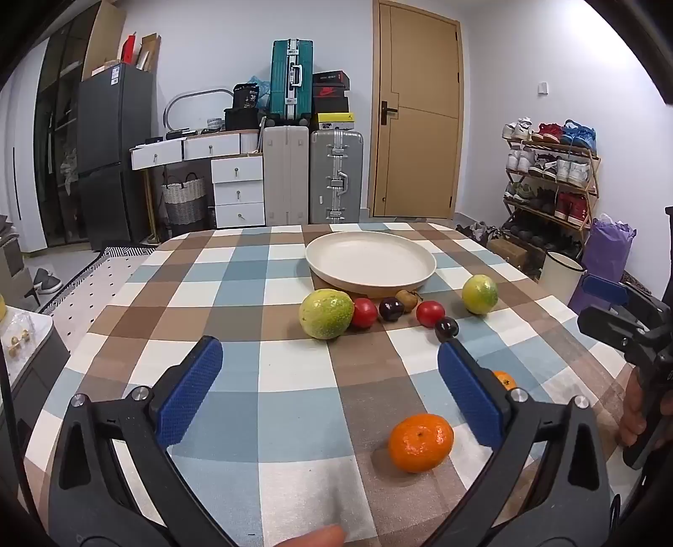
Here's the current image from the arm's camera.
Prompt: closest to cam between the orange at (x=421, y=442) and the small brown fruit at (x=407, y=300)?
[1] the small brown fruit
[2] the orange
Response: 2

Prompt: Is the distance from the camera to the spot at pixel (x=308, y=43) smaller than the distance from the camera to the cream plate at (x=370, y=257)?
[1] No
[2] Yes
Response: 1

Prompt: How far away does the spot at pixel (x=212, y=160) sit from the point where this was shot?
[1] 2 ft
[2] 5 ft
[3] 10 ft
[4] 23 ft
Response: 2

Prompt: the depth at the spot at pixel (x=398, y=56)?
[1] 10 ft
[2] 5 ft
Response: 2

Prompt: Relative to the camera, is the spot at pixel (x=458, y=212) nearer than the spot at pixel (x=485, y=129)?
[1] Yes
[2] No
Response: 2

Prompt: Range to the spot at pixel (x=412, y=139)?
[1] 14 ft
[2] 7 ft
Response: 2

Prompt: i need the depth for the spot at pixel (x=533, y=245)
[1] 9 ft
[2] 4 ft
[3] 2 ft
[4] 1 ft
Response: 2

